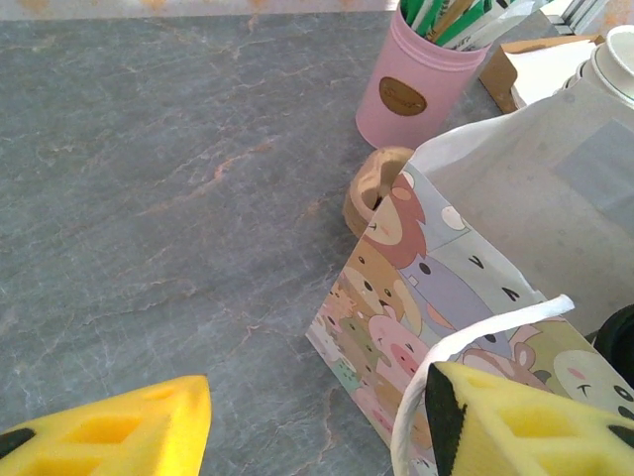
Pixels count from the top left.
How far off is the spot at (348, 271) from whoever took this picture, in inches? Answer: 8.8 in
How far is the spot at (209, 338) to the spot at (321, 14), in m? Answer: 0.520 m
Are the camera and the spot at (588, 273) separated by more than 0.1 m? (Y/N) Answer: Y
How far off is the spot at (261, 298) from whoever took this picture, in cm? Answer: 38.4 cm
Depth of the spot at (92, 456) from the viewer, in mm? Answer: 61 mm
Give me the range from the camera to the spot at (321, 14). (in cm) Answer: 60.7 cm
